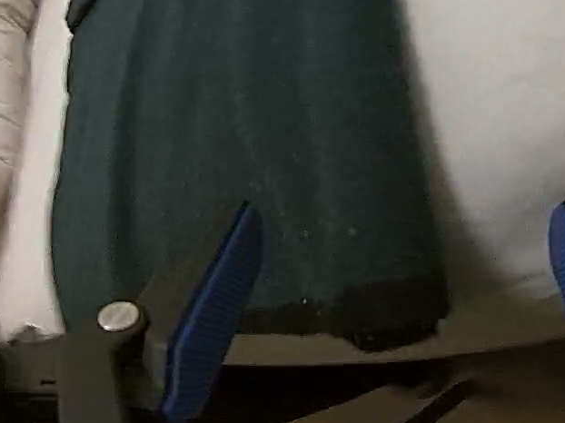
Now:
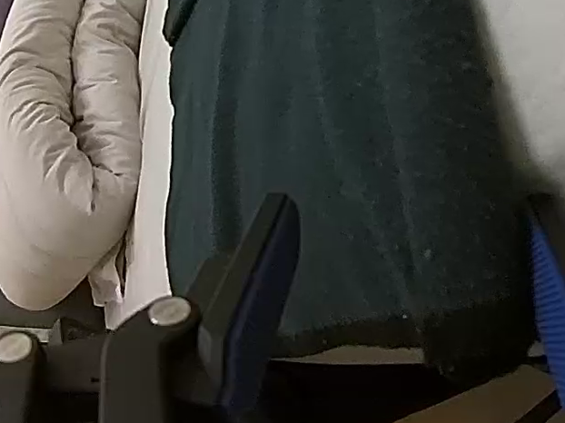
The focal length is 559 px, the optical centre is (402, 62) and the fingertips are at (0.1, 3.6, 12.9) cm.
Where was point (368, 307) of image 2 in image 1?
[263, 296]
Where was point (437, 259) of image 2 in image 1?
[360, 239]
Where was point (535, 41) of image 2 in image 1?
[454, 57]
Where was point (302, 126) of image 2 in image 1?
[212, 119]
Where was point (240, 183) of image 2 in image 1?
[138, 174]
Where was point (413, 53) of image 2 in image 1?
[343, 58]
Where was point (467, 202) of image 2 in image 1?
[392, 186]
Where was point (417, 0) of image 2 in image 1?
[350, 12]
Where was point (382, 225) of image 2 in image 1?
[291, 215]
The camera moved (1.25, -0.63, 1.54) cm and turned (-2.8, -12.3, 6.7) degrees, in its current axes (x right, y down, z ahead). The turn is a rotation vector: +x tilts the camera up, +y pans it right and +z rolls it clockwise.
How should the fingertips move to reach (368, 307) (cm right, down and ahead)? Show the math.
Match in image 1: (263, 296)
Lens distortion: too large to triangulate
Depth ≈ 16.5 cm
Right of the camera ≈ -1.1 cm
Down from the camera ≈ 7.8 cm
Offset = (right, down, depth) - fingertips = (-1.1, 7.8, 16.5) - (0.1, 3.6, 12.9) = (-1.2, 4.2, 3.6) cm
Would closing now pinch that exact spot? no
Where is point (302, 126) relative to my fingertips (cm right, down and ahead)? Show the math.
Match in image 1: (212, 119)
Lens distortion: too large to triangulate
Depth ≈ 21.5 cm
Right of the camera = (x - centre x) × depth / focal length = (302 - 402) × 21.5 / 559 = -3.8 cm
Down from the camera = (y - centre y) × depth / focal length = (126 - 62) × 21.5 / 559 = 2.5 cm
Offset = (right, down, depth) - fingertips = (-3.8, 2.5, 21.5) - (0.1, 3.6, 12.9) = (-3.9, -1.1, 8.6) cm
Would closing now pinch that exact spot? no
